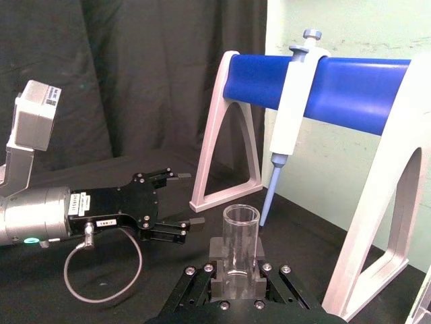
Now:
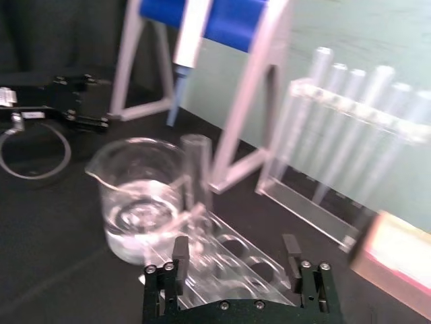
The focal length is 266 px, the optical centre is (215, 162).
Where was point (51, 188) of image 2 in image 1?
[118, 308]
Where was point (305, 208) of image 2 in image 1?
out of view
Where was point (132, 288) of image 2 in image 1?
out of view
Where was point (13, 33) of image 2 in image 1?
[110, 125]
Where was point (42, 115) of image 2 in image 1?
[116, 222]
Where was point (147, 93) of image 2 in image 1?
[229, 174]
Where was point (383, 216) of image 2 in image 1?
out of view
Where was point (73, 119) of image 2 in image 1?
[147, 228]
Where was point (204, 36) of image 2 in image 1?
[303, 114]
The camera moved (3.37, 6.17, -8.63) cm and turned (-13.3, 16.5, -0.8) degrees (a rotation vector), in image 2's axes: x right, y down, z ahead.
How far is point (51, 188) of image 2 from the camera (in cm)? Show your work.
Same point in image 1: (118, 308)
Lens distortion: small
With the camera's turn undone = (118, 308) rotated by (13.3, -16.5, 0.8) degrees = (32, 249)
Parallax in y = 249 - 188 = 61 px
Pixels from centre = 249 - 162 = 87 px
Depth = (focal length × move down - pixels from centre × move ahead) / parallax = (266 × 6.17 - 87 × (-8.63)) / 61 = (1641.22 - (-750.81)) / 61 = 2392.03 / 61 = 39.2 cm
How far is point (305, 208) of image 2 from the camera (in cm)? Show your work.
Same point in image 1: out of view, so can't triangulate
Estimated depth ≈ 42.6 cm
